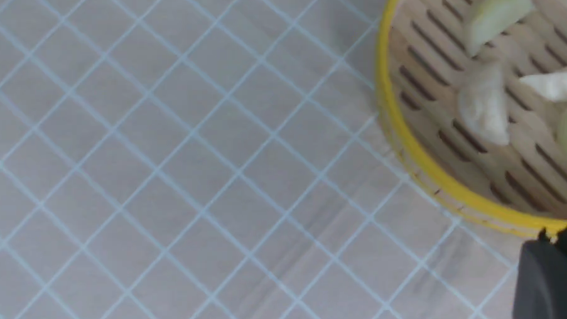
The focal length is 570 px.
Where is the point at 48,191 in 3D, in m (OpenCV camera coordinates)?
(-0.182, 0.024, 0.463)

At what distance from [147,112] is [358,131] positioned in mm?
167

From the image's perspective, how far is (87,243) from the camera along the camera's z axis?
45.0cm

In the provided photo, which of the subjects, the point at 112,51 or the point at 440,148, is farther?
the point at 112,51

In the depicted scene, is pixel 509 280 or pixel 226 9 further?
pixel 226 9

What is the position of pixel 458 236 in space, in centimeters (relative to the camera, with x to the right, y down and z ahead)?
(12.6, 5.6, 40.4)

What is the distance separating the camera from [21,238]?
1.510 ft

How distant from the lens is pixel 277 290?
41.9cm

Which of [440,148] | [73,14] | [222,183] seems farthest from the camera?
[73,14]

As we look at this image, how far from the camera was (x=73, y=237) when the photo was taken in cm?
45.3

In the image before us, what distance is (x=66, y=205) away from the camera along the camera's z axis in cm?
45.9

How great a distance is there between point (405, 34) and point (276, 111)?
0.372ft

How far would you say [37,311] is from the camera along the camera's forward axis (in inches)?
17.61

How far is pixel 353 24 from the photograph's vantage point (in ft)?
1.449

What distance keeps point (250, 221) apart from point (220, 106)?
94 mm

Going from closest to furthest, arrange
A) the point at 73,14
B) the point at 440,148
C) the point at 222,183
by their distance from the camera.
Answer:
the point at 440,148
the point at 222,183
the point at 73,14

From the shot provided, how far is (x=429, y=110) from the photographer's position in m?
0.394

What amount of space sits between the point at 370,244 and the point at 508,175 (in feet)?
0.358

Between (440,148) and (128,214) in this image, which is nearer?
(440,148)

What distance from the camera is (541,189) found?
1.215 feet

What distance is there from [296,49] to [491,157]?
0.562ft

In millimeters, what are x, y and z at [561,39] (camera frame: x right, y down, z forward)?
(195, -84, 387)

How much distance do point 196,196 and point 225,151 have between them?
4.0 centimetres
